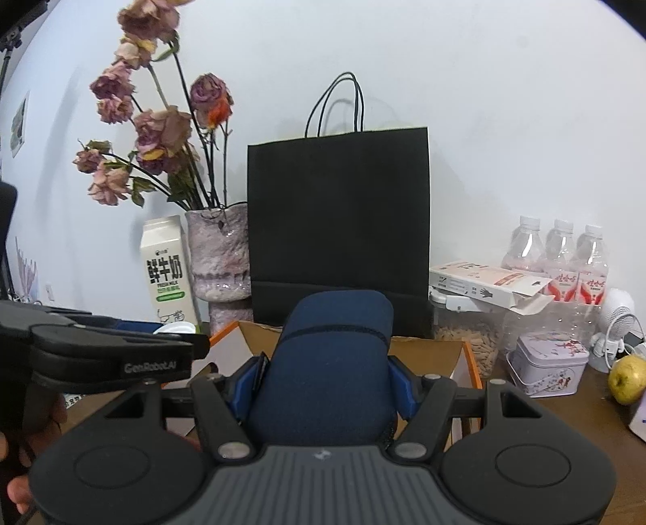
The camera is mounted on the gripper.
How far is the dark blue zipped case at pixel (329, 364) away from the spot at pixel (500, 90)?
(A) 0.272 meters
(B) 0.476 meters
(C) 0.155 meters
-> B
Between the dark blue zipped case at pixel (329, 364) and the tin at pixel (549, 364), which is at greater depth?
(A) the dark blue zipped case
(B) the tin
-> B
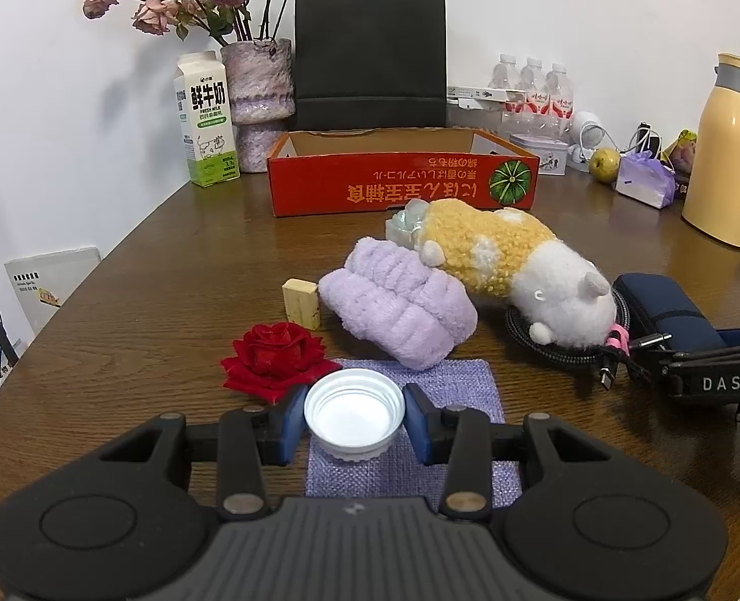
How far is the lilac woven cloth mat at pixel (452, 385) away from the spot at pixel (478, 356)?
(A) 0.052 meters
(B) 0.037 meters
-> B
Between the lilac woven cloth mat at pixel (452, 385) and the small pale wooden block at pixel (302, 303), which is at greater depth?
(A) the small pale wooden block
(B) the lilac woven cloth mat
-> A
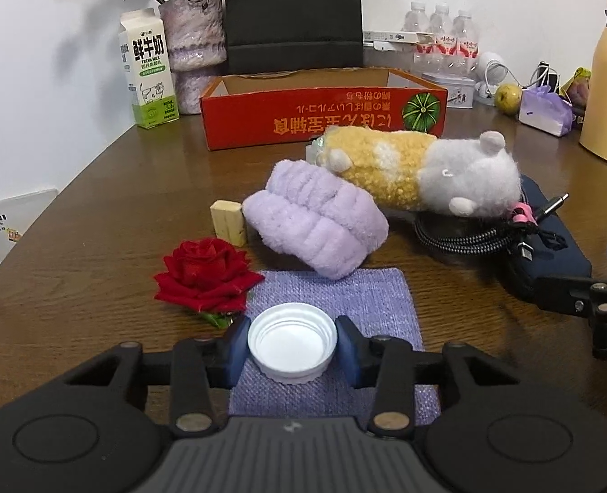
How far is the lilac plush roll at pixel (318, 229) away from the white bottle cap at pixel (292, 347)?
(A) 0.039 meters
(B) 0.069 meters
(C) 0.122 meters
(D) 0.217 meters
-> B
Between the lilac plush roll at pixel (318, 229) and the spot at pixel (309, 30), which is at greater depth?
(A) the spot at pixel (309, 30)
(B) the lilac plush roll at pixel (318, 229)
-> A
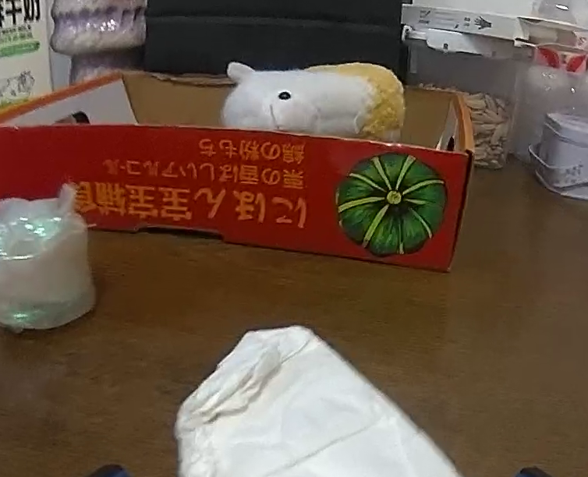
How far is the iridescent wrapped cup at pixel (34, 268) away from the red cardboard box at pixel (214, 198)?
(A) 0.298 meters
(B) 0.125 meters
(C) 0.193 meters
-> B
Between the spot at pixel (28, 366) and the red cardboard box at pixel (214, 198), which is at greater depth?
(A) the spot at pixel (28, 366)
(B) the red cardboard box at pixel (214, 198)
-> B
